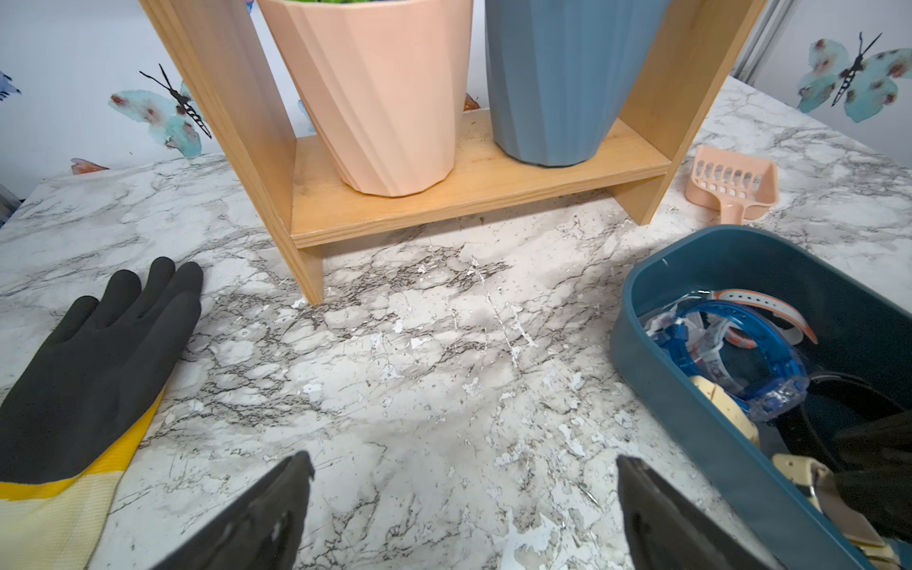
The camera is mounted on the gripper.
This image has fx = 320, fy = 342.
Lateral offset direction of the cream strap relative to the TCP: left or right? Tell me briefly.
Right!

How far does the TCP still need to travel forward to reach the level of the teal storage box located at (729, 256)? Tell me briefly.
Still 0.175 meters.

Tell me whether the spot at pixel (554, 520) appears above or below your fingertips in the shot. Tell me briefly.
In the shot, the spot at pixel (554, 520) is below the fingertips.

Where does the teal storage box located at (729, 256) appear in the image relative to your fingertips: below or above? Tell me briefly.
In the image, the teal storage box located at (729, 256) is above the fingertips.

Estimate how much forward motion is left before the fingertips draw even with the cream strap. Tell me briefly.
About 0.143 meters along the axis.

